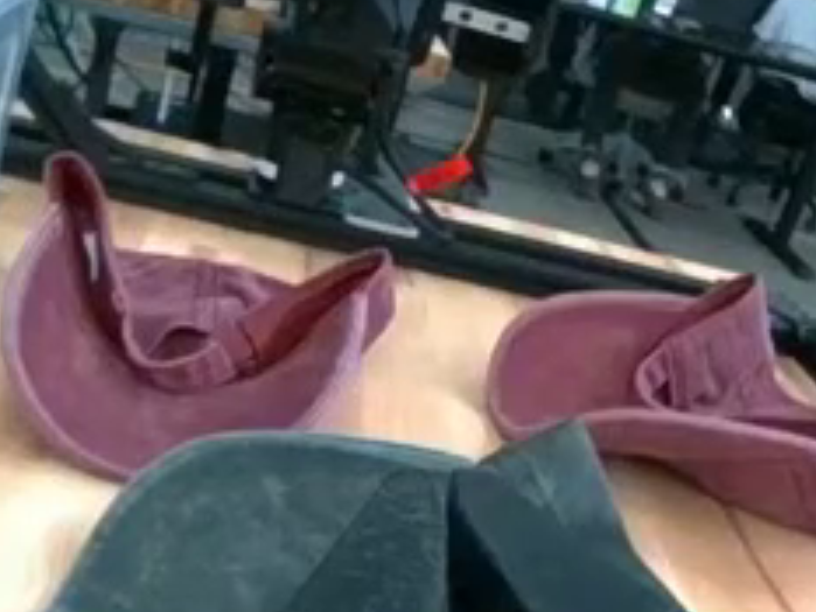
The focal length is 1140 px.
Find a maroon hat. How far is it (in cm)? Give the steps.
Position in the image: (169, 347)
Opposite edges: (9, 290), (334, 390)
Size in the image = √((334 − 9)² + (390 − 290)²) = 340 px
Physical size ≈ 14.3 cm
Depth = focal length × physical size / size in the image = 1140 × 14.3 / 340 = 47.9 cm
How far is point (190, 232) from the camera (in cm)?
72.5
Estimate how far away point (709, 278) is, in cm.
87.3
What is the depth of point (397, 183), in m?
0.81
